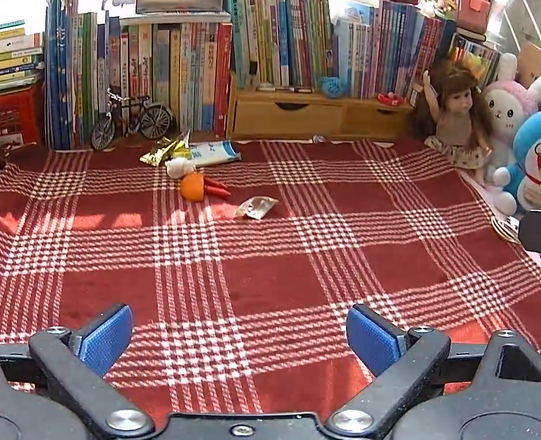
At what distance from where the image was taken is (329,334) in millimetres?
433

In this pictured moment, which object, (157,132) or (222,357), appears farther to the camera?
(157,132)

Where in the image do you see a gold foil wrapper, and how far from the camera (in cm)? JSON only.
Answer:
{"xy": [158, 155], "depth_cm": 64.4}

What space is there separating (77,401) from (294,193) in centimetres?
58.8

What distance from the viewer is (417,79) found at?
0.85 metres

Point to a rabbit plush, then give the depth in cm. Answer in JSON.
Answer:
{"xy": [508, 107], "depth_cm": 74.3}

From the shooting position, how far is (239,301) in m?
0.45

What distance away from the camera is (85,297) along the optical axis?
16.10 inches

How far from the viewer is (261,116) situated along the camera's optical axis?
76.2 cm

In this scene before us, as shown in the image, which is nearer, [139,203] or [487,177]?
[139,203]

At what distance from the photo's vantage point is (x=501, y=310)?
0.50 m

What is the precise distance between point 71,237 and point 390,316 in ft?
1.42

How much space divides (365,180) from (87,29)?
0.58 m

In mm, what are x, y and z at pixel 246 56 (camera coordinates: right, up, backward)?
(-45, 333, -736)

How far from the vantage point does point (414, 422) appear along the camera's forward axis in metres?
0.06

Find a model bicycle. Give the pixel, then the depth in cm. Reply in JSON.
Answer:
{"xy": [131, 123], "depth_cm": 70.1}

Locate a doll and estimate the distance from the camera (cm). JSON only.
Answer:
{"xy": [456, 112], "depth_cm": 76.6}

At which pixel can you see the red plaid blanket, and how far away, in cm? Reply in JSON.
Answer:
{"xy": [245, 262], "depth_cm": 49.9}

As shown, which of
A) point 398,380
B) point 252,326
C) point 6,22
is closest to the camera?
point 398,380

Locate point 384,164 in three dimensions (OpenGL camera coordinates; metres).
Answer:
(0.237, 0.114, -0.768)

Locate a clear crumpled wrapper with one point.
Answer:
(256,206)

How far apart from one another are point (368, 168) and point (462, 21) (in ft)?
1.51

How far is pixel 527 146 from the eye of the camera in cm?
64.0
